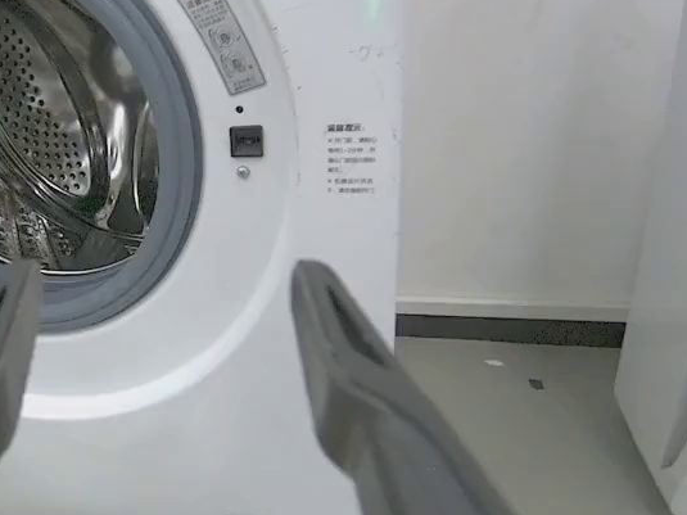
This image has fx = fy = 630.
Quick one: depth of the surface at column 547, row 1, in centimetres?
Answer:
Somewhere near 85.3cm.
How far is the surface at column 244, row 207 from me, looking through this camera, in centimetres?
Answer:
That's 44.8cm.
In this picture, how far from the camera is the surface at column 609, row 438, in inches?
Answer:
Around 35.3in.
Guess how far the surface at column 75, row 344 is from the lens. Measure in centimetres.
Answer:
50.9cm, roughly.
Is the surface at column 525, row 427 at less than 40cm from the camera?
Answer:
No.
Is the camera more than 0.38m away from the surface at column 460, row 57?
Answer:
Yes.
